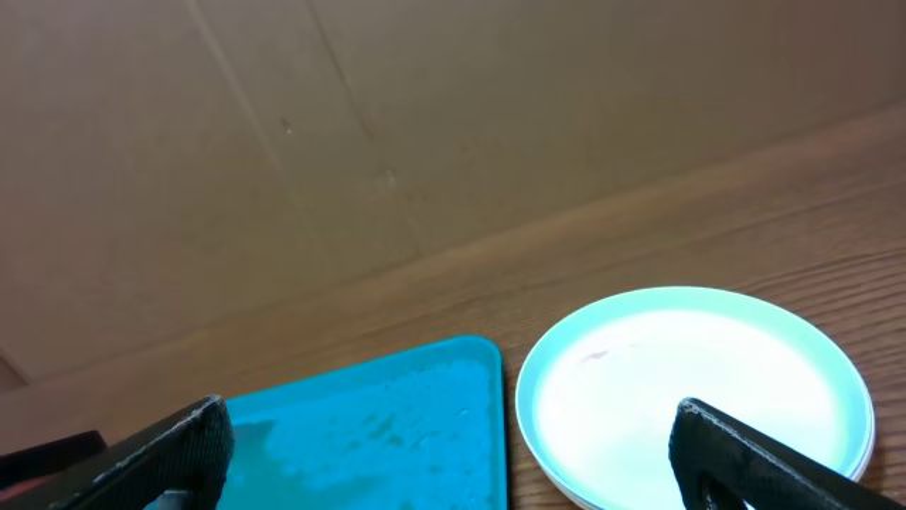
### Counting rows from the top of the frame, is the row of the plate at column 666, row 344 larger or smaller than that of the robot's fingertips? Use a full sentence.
The row number is smaller for the plate at column 666, row 344.

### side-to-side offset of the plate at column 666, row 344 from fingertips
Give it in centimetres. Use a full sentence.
To line the gripper up with the plate at column 666, row 344, it needs to move 15.4 centimetres right.

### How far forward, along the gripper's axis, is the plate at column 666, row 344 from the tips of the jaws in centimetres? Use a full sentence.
Along the gripper's pointing direction, the plate at column 666, row 344 lies ahead of the fingertips by 20.0 centimetres.

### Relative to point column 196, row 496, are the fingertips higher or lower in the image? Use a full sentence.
In the image, the fingertips appear higher than point column 196, row 496.

